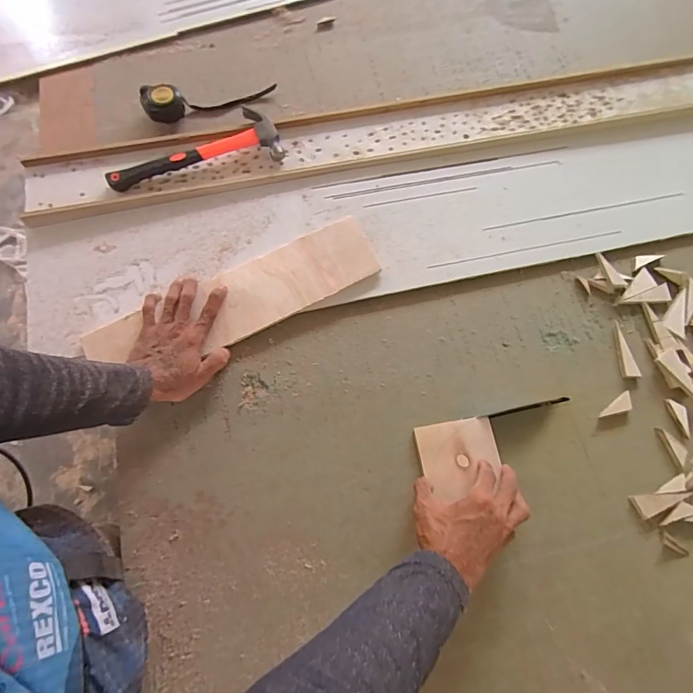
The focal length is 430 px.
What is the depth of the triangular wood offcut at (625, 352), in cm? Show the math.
Edges: (615, 322), (638, 379)
Actual size parallel to the image plane ≈ 8.6 cm
Apparent size = √((638 − 615)² + (379 − 322)²) = 61 px
Depth = focal length × actual size ÷ apparent size = 430 × 8.6 ÷ 61 = 60.6 cm
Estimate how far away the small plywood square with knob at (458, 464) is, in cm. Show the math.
Edges: (441, 422), (460, 499)
Actual size parallel to the image plane ≈ 10.1 cm
Apparent size = √((460 − 441)² + (499 − 422)²) = 79 px
Depth = focal length × actual size ÷ apparent size = 430 × 10.1 ÷ 79 = 55.0 cm
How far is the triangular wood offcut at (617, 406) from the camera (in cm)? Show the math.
Edges: (598, 418), (629, 391)
Actual size parallel to the image plane ≈ 5.6 cm
Apparent size = √((629 − 598)² + (418 − 391)²) = 41 px
Depth = focal length × actual size ÷ apparent size = 430 × 5.6 ÷ 41 = 58.7 cm
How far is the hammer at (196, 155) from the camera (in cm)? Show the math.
Edges: (104, 174), (279, 139)
Actual size parallel to the image plane ≈ 28.0 cm
Apparent size = √((279 − 104)² + (174 − 139)²) = 178 px
Depth = focal length × actual size ÷ apparent size = 430 × 28.0 ÷ 178 = 67.6 cm
